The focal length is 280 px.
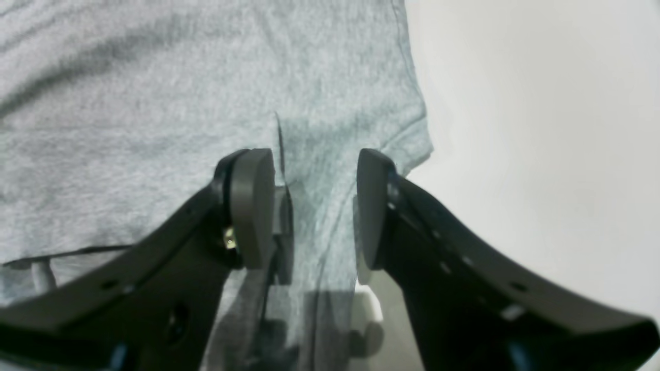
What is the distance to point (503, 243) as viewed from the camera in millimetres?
140

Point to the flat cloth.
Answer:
(154,103)

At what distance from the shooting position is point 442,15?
171 mm
